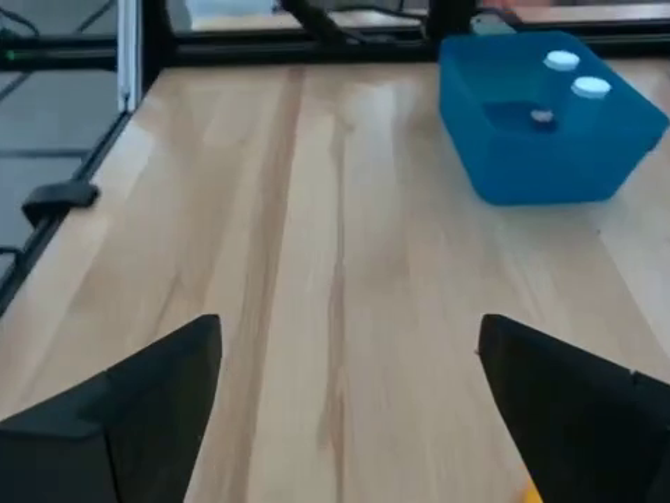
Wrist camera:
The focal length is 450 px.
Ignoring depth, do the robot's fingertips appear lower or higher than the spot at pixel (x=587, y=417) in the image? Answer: In the image, the robot's fingertips appear higher than the spot at pixel (x=587, y=417).
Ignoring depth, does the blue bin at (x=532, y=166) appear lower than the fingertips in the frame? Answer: No.
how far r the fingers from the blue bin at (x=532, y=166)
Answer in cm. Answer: I estimate 27.6cm.
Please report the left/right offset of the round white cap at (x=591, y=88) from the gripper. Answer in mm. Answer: Close to 214mm right.
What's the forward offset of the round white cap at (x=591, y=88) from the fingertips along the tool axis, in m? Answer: I'd say 0.283m.
